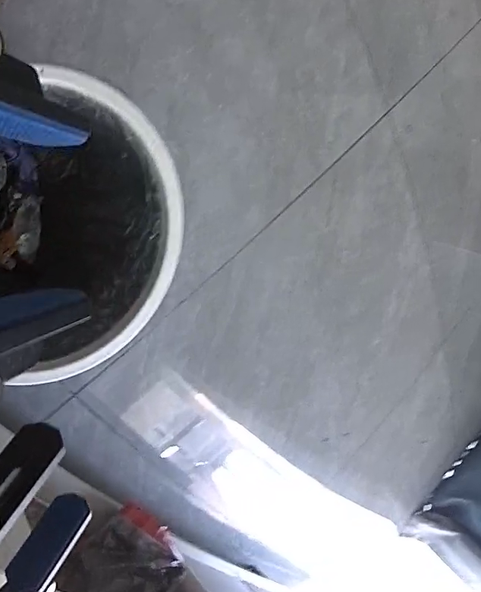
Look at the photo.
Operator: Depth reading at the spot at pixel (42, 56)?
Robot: 48.4 cm
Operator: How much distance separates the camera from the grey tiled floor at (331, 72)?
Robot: 76.2 cm
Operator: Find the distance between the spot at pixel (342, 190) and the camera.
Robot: 87.8 cm
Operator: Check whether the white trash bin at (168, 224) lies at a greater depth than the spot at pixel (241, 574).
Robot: no
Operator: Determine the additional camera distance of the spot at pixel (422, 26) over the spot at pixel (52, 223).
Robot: 40.2 cm
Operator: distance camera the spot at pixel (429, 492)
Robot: 193.9 cm
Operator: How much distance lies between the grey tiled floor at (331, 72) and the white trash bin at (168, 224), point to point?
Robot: 56.2 cm
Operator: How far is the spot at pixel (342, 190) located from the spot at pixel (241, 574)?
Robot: 86.6 cm
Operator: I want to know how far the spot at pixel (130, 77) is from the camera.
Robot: 56.3 cm
